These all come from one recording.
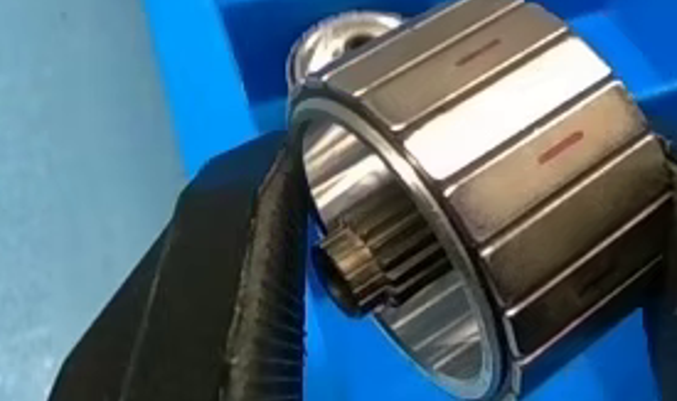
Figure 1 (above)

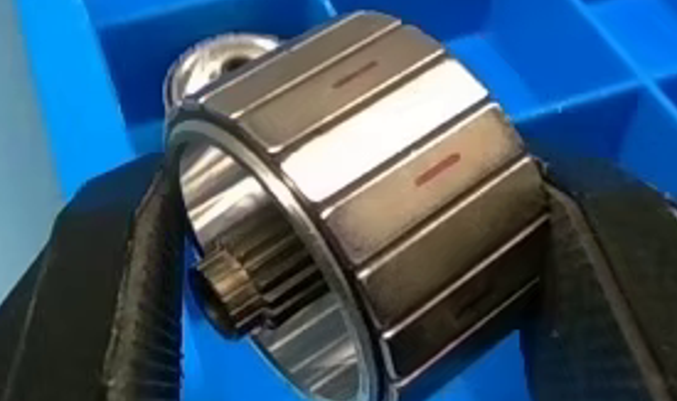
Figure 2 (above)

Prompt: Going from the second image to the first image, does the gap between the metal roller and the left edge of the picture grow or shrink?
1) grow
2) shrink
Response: 1

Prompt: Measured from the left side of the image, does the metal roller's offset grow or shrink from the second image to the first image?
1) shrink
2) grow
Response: 2

